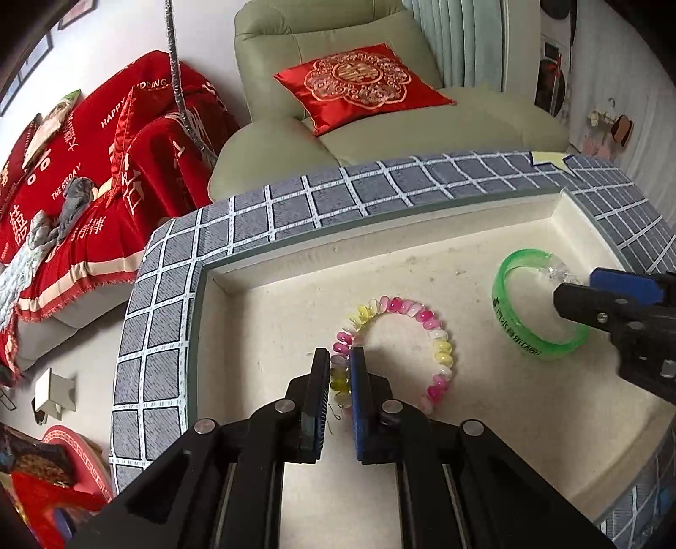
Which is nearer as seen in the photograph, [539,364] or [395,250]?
[539,364]

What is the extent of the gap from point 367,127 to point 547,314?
0.567 meters

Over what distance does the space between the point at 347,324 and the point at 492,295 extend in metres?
0.090

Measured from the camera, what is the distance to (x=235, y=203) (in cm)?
24.3

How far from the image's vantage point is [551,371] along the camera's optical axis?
0.356 ft

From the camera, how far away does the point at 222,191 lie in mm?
407

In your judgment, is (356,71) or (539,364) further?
(356,71)

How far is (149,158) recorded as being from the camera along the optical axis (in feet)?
1.451

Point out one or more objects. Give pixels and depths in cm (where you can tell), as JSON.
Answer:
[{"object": "green armchair", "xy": [380, 106], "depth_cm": 54.5}, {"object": "cream tray", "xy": [423, 270], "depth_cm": 16.0}, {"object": "red-covered sofa", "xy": [85, 148]}, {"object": "bangle", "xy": [532, 304]}]

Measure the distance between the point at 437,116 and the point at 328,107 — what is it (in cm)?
27.9

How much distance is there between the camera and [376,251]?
16.9 cm

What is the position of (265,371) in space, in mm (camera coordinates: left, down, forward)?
(43, 47, 139)

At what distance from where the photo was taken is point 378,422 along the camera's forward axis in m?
0.071

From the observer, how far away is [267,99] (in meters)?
0.702

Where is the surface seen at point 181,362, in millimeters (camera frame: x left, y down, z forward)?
(109, 51, 150)

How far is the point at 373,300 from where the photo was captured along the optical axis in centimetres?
15.1

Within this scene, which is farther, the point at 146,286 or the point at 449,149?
the point at 449,149

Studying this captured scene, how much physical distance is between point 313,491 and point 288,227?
0.191 meters
